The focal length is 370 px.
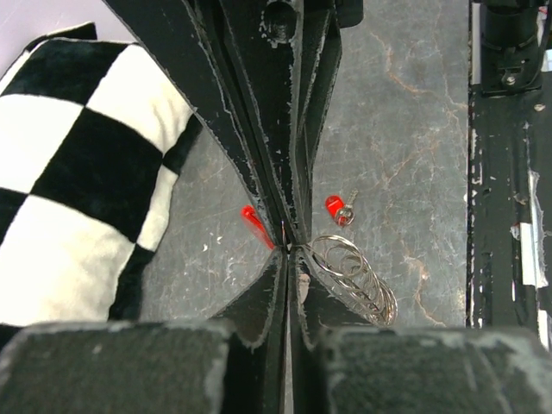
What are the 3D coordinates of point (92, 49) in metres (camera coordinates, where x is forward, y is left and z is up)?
(0.605, 0.292, 0.251)

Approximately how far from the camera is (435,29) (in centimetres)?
57.8

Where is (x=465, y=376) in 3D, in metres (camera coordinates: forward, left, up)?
(0.030, -0.016, -0.014)

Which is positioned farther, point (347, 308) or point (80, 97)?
point (80, 97)

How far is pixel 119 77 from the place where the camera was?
57.9cm

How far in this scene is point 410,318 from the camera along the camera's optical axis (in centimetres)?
39.5

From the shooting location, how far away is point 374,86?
0.571 meters

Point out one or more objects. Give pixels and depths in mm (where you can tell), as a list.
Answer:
- grey worktop (404,129): 511 mm
- red-headed key (336,208): 492 mm
- keyring (350,277)

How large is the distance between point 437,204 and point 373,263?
0.106 meters

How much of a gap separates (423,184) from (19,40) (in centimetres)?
74.6

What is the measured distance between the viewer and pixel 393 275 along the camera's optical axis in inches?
16.67

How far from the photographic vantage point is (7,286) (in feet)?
1.402

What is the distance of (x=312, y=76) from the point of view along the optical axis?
0.116 meters

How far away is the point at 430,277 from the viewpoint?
1.332ft

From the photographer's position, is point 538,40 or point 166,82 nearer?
point 538,40

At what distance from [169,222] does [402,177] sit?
365 mm

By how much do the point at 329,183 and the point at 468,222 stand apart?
18.7 cm

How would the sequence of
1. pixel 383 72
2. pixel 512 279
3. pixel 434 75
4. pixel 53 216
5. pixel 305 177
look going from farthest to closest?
pixel 383 72 > pixel 434 75 > pixel 53 216 > pixel 512 279 > pixel 305 177
